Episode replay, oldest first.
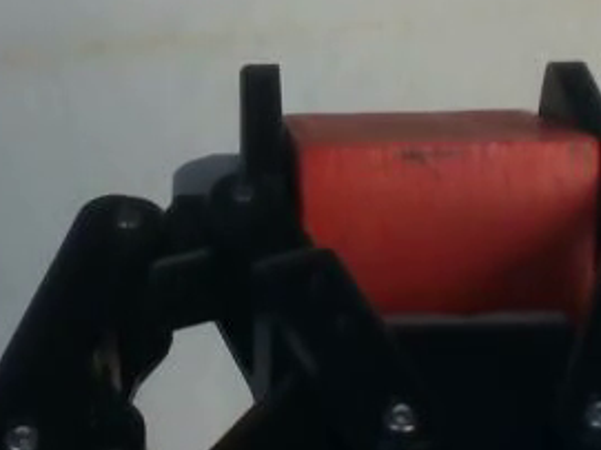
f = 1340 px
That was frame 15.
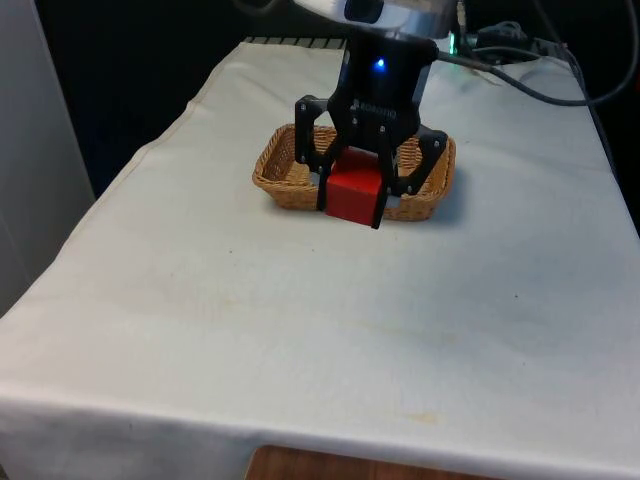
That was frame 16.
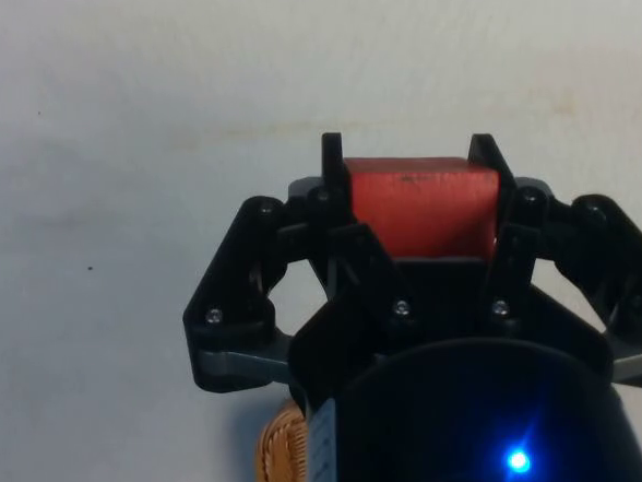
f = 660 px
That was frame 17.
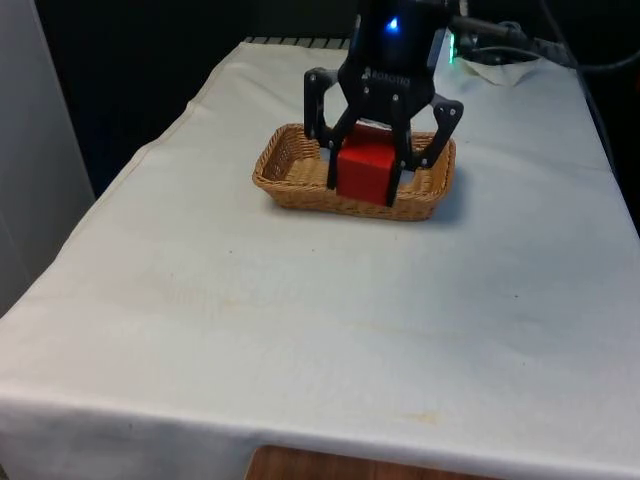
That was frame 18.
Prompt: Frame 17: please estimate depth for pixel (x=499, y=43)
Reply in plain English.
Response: Around 18.2 inches.

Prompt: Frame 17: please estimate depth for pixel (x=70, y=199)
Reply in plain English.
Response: Roughly 18.0 inches.

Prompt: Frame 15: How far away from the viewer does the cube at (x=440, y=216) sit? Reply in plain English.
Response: It's 7.6 inches away.

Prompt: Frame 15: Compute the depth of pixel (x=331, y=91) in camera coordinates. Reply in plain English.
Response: Looks like 17.8 inches.

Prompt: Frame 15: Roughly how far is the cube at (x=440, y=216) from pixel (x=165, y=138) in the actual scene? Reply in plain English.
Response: approx 10.3 inches

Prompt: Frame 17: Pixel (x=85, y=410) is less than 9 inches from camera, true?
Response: Nope.

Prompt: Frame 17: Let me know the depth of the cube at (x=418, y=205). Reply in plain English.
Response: It's roughly 7.5 inches from the lens.

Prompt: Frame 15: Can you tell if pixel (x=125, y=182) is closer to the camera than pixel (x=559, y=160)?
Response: Nope.

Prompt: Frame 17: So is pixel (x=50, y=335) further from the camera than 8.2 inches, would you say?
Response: Yep.

